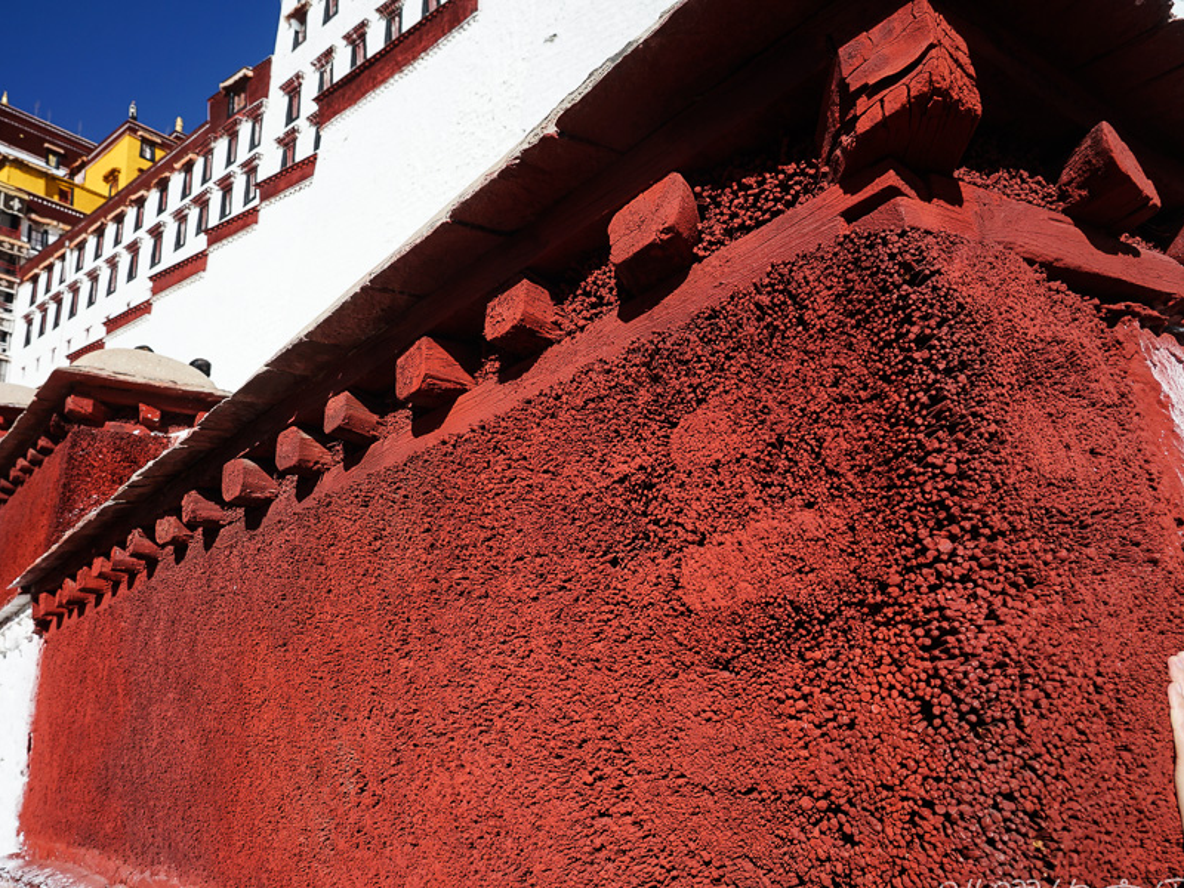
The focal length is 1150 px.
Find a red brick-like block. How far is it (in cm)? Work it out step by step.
Location: (654, 236)
Edges: (620, 293), (685, 181)
Span in the image = sqrt((685 - 620)**2 + (293 - 181)**2) = 129 px
Physical span ~ 13.0 cm
Depth = focal length * physical span / span in the image = 1150 * 13.0 / 129 = 115.9 cm
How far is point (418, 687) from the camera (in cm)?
124.8
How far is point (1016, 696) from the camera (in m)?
1.03
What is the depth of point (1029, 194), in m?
1.11
